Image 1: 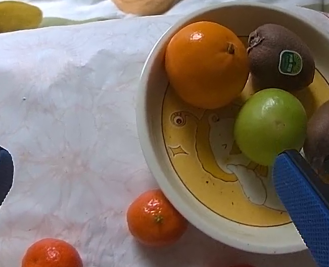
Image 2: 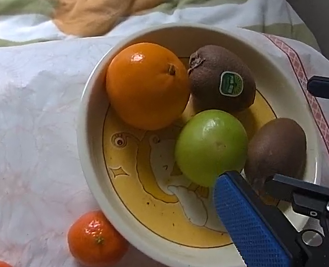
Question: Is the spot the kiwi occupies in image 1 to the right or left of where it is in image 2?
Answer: right

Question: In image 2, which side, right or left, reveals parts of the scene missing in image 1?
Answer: right

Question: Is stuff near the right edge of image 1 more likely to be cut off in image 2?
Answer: no

